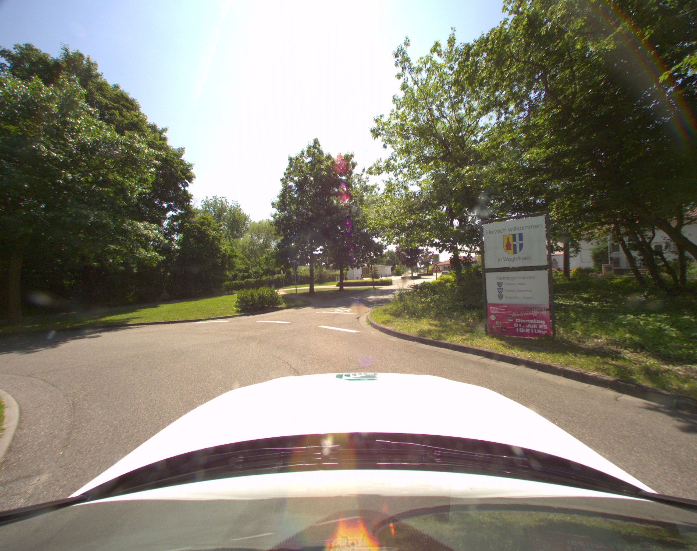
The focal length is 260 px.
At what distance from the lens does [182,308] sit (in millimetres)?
15692

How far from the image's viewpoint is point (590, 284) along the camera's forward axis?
41.8ft

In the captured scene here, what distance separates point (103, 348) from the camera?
6.47 m

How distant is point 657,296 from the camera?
25.5 ft

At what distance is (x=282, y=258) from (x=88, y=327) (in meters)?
14.6

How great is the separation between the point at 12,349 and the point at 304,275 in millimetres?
35700

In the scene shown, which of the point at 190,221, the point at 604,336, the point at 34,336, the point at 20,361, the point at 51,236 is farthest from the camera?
the point at 190,221

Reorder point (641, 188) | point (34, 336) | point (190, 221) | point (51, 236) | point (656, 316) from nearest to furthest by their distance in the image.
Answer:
1. point (656, 316)
2. point (641, 188)
3. point (34, 336)
4. point (51, 236)
5. point (190, 221)

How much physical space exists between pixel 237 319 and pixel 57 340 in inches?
204

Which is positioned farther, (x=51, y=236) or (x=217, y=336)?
(x=51, y=236)

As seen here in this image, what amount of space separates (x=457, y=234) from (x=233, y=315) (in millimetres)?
10234

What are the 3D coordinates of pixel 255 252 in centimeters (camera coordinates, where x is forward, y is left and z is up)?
(4053, 1518, 326)

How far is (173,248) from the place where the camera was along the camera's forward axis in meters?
24.9

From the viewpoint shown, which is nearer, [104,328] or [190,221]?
[104,328]

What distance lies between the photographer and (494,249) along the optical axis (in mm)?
5915

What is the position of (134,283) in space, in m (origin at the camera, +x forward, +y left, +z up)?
(19.80, 16.60, -0.70)

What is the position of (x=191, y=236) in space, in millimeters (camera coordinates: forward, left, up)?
(23700, 14746, 3399)

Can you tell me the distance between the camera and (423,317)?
846 centimetres

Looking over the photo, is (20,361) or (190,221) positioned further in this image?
(190,221)

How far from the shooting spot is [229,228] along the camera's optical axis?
46065 millimetres

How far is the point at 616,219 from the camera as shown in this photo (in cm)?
953

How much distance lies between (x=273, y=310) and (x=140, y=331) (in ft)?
18.5

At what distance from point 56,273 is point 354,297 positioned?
19209mm
